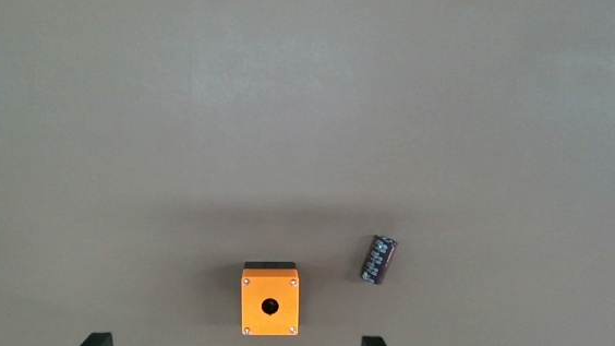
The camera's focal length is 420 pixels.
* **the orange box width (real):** 0.073 m
